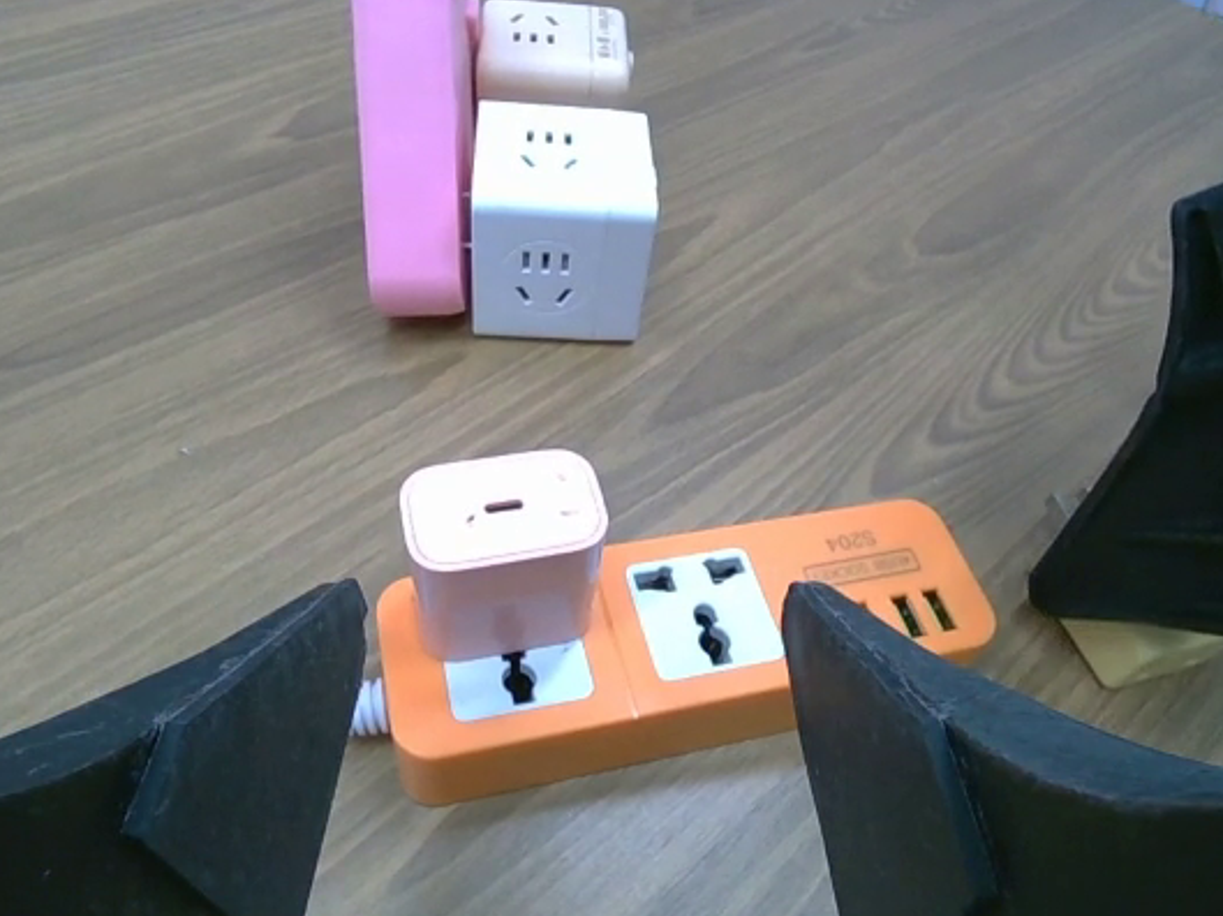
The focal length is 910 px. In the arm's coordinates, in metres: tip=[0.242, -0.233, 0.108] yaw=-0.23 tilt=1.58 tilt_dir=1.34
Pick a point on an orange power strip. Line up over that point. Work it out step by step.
Orange power strip: pixel (620, 697)
Going straight down, the gripper lands at: (550, 817)
Error right in the picture ≈ 0.015 m
Error up in the picture ≈ 0.018 m
Picture right, in the arm's axes = (cos(yaw), sin(yaw)) = (cos(-0.23), sin(-0.23)) = (0.974, -0.228)
Picture up, in the arm's axes = (-sin(yaw), cos(yaw)) = (0.228, 0.974)
Move = error right * picture right + error up * picture up = 0.015 * (0.974, -0.228) + 0.018 * (0.228, 0.974) = (0.019, 0.014) m
Target = tip + move = (0.242, -0.233) + (0.019, 0.014) = (0.261, -0.219) m
Distance to move = sqrt(0.019^2 + 0.014^2) = 0.024 m
Lined up already (within 0.02 m)? 0.024 >= 0.02, so no
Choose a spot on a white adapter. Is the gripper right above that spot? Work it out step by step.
White adapter: pixel (565, 197)
Going straight down, the gripper lands at: (550, 817)
Error right in the picture ≈ -0.004 m
Error up in the picture ≈ 0.170 m
Picture right, in the arm's axes = (cos(yaw), sin(yaw)) = (cos(-0.23), sin(-0.23)) = (0.974, -0.228)
Picture up, in the arm's axes = (-sin(yaw), cos(yaw)) = (0.228, 0.974)
Move = error right * picture right + error up * picture up = -0.004 * (0.974, -0.228) + 0.170 * (0.228, 0.974) = (0.035, 0.166) m
Target = tip + move = (0.242, -0.233) + (0.035, 0.166) = (0.277, -0.067) m
Distance to move = sqrt(0.035^2 + 0.166^2) = 0.170 m
Lined up (within 0.02 m)? 0.170 >= 0.02, so no
